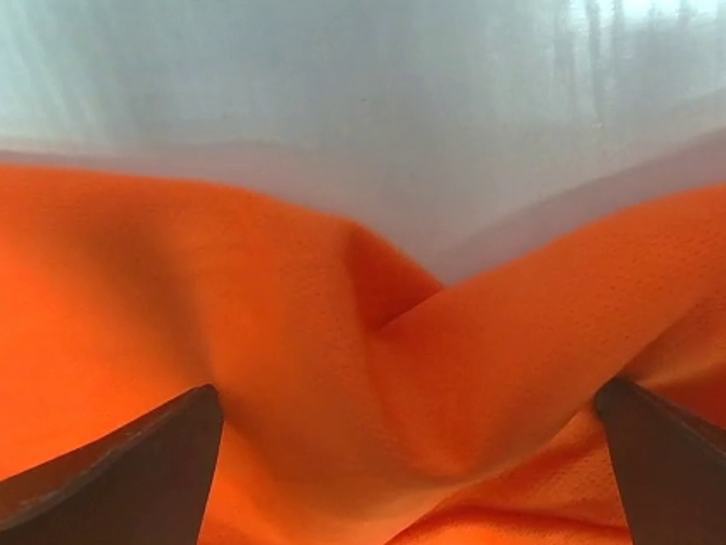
Prompt: Not the pixel distance, the real one: how far is pixel column 100, row 359 from the cloth @ column 128, row 279? No need to be exact.
Response: 2 centimetres

Prompt: Checking: how far is the cloth @ column 128, row 279 from my camera right now? No need to be exact.
Response: 14 centimetres

Prompt: how about pixel column 268, row 406, is it farther than 9.9 centimetres from the camera
Reply YES or NO.
Response: YES

Prompt: How far is pixel column 333, row 51 from pixel column 531, row 201? No need to be exact.
Response: 5 centimetres

Prompt: Which object has the greater depth, pixel column 100, row 359 or pixel column 613, row 43?
Response: pixel column 100, row 359

Prompt: In this picture, how far from the camera is pixel column 531, row 201? No need to be exact.
Response: 13 centimetres

Prompt: Tell me the distance from the viewpoint to pixel column 333, row 51. No need to be exact.
Response: 12 centimetres

